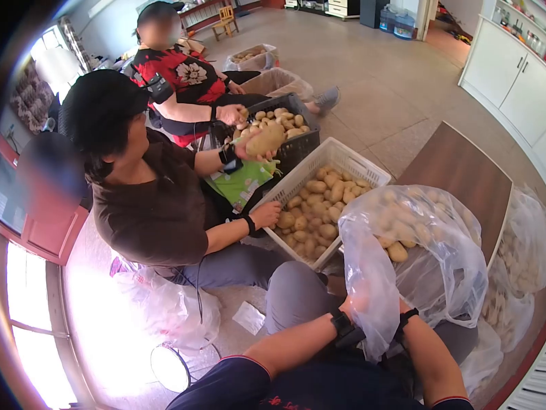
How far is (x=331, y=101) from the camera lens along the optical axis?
112.6cm

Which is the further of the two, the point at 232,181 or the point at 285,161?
the point at 285,161

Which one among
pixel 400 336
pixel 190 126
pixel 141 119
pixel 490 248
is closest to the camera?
pixel 141 119

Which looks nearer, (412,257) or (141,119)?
(141,119)

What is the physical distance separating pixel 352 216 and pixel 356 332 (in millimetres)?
311

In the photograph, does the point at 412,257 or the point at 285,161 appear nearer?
the point at 412,257

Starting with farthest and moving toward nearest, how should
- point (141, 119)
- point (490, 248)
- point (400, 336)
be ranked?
point (490, 248), point (400, 336), point (141, 119)

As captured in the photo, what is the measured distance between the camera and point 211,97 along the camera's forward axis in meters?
0.953

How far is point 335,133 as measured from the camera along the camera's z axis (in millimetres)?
1201

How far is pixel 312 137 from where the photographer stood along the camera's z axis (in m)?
0.896

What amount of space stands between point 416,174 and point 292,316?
723 mm

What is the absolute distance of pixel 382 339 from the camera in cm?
32.5

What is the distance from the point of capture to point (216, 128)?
1042mm

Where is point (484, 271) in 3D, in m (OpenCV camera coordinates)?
(0.615, 0.193, 0.357)

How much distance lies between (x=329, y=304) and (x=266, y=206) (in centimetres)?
40.5

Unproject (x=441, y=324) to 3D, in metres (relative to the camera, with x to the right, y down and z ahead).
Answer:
(0.480, 0.354, 0.392)

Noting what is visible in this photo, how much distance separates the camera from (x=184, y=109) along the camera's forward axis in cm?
81.8

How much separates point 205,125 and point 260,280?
3.609 feet

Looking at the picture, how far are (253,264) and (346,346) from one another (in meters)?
0.319

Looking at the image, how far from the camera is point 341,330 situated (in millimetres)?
388

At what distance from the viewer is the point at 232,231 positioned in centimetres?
60.2

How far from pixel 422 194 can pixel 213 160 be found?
731mm

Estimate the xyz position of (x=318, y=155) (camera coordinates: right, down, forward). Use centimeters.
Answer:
(19.2, -21.2, 87.2)
